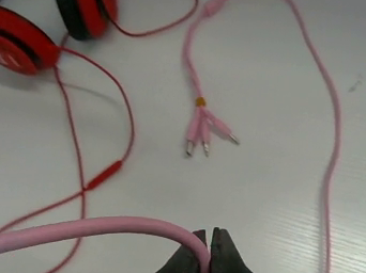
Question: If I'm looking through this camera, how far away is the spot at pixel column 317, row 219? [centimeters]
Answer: 38.5

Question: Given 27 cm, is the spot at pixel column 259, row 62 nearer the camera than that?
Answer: no

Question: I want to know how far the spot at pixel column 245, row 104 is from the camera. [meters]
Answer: 0.454

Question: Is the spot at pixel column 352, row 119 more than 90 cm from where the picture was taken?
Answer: no

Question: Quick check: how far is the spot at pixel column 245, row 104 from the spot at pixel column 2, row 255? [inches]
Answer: 11.3

